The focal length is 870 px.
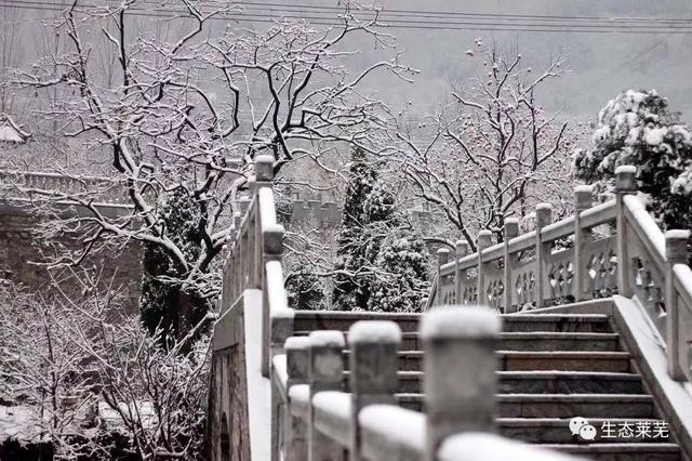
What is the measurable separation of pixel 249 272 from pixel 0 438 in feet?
34.2

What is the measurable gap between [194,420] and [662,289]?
1022 cm

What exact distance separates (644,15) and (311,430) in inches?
1564

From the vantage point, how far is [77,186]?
69.6ft

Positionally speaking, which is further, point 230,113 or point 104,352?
point 230,113

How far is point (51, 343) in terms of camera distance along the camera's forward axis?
15.4 m

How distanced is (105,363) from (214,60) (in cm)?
724

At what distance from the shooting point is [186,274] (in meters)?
17.6

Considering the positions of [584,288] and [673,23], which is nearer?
[584,288]

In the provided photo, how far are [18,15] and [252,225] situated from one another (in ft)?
93.3

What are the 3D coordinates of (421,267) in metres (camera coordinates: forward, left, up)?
(20.45, -1.77, -0.88)

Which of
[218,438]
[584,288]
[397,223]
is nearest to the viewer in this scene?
[584,288]

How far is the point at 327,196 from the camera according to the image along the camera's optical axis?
1398 inches

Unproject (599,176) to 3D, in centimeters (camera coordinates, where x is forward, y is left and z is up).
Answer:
(1252, -366, 77)

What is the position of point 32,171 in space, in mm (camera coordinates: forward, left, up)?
(20000, 7211, 1358)

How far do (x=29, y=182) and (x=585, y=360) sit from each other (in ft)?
52.7

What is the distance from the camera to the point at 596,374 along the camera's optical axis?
5980mm

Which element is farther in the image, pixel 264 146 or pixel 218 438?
pixel 264 146

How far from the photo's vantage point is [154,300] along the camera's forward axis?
19.1 m

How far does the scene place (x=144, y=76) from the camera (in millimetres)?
19422

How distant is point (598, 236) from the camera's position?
18.9m

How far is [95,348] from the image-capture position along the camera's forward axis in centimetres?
1620

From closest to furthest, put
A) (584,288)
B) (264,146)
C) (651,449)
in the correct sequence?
(651,449)
(584,288)
(264,146)
